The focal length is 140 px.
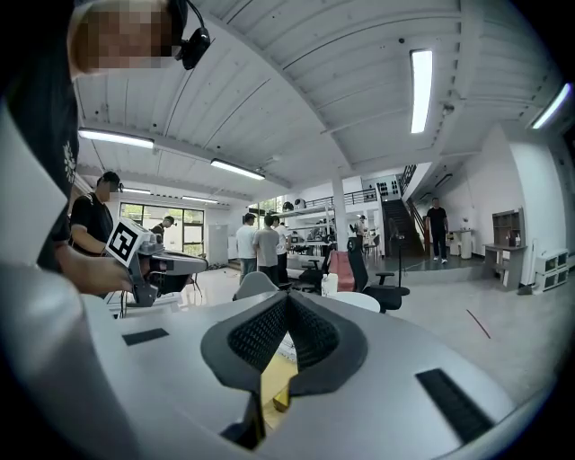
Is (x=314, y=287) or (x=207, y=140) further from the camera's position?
(x=314, y=287)

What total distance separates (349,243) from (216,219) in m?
5.738

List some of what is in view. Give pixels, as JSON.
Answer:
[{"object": "yellow board", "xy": [269, 385]}]

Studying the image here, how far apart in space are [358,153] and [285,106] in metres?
1.919

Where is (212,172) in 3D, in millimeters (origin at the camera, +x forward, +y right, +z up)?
(3235, -2004, 1472)

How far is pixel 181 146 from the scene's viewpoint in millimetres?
1875

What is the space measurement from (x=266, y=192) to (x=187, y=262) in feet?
16.328

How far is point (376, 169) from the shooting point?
2.771 m

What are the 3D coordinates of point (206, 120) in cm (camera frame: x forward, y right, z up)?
(156.9, -123.0, 161.0)

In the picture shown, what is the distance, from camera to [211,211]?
18.484ft

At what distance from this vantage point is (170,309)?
758 millimetres

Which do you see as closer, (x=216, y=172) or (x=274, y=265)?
(x=274, y=265)

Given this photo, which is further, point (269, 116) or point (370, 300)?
point (269, 116)

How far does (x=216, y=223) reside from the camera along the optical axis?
572.2cm

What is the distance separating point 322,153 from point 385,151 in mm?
1441

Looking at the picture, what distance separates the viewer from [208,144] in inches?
83.77

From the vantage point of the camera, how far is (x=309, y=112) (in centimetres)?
142.6

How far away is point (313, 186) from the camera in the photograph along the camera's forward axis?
3.962 metres
